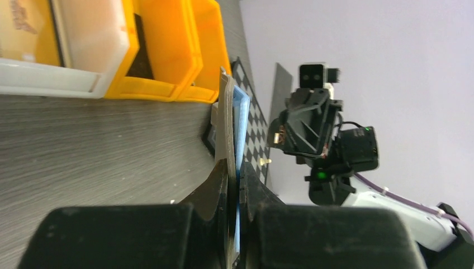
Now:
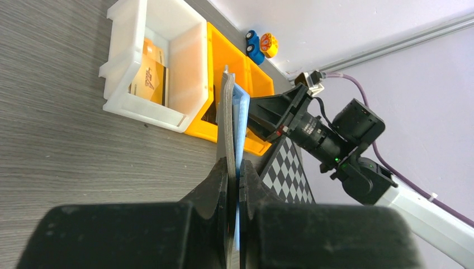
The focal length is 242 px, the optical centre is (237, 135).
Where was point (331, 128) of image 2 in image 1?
moved
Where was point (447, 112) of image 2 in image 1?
[399, 27]
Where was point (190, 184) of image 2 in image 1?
[131, 156]
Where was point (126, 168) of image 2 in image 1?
[25, 168]
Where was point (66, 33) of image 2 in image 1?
out of view
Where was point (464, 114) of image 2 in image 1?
[414, 29]
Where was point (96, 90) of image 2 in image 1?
out of view
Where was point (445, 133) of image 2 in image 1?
[395, 51]
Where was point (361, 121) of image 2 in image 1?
moved
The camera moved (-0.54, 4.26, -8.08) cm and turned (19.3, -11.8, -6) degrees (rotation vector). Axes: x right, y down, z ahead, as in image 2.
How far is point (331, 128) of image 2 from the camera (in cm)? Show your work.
Same point in image 1: it moved, so can't triangulate
Depth by eye ≈ 40.9 cm
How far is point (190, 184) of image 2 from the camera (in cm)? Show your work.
Same point in image 1: (131, 156)
Lens distortion: small
Corrected for the turn = (131, 156) rotated by (-19.3, 11.8, 6) degrees = (175, 230)
Shift in y = 230 - 184 = 46 px
Pixels from centre = 230 - 135 = 95 px
Depth = (focal length * move down - pixels from centre * move ahead) / shift = (242 * 4.26 - 95 * (-8.08)) / 46 = (1030.92 - (-767.6)) / 46 = 1798.52 / 46 = 39.1 cm
